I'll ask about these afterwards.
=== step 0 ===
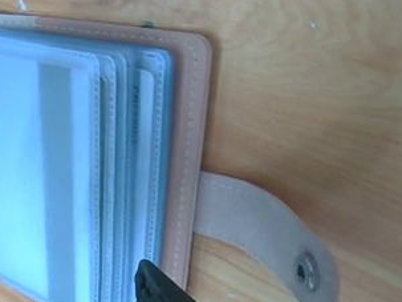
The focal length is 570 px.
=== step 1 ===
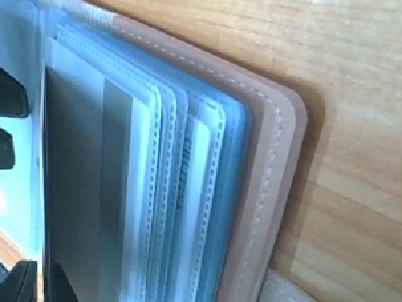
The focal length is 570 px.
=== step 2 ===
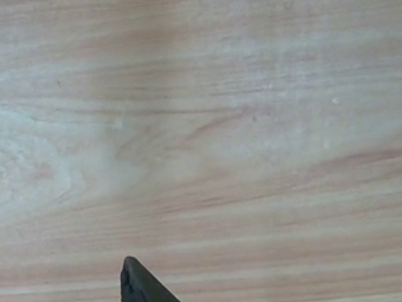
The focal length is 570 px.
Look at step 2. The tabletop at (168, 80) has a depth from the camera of 21.4 cm.
